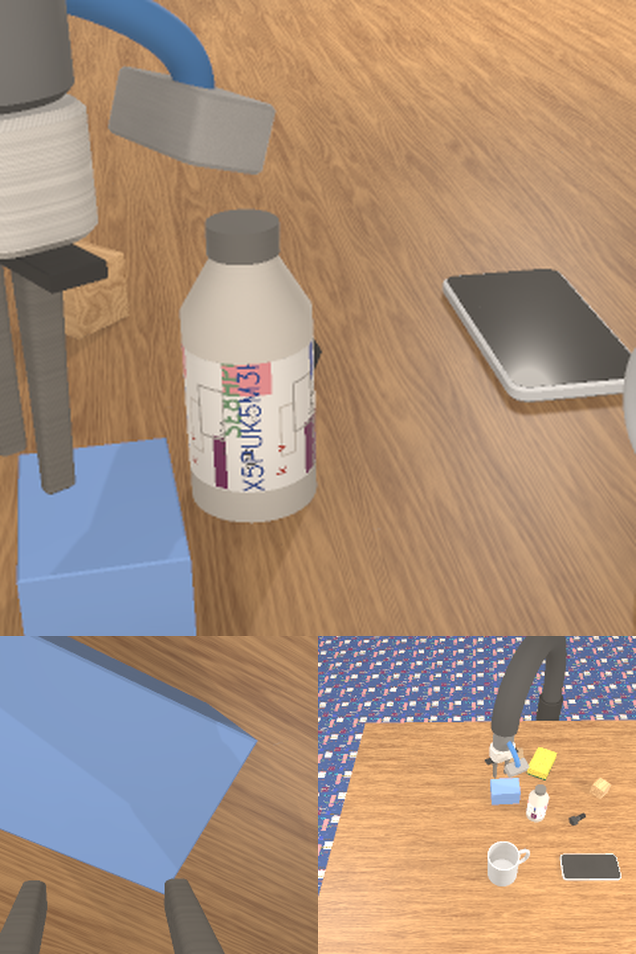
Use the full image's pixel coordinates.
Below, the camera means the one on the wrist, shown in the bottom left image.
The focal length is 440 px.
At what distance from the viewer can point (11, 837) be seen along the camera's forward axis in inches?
7.41

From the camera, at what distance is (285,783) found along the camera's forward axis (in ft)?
0.65

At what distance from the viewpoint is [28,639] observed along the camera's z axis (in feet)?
0.35

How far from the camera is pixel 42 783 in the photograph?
0.12 m

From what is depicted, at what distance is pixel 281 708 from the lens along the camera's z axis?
0.18m

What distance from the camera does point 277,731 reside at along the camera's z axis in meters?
0.19

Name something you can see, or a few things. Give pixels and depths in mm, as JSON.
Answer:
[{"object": "box", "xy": [79, 751], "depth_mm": 121}]

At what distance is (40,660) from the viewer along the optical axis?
0.11 meters
